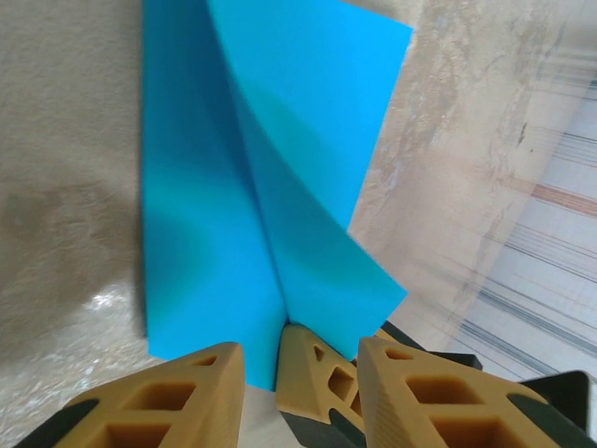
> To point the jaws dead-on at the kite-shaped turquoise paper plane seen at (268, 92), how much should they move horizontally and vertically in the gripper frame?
0.9 centimetres to the left / 6.0 centimetres up
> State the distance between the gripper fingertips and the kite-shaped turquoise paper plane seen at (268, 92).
approximately 7.1 centimetres
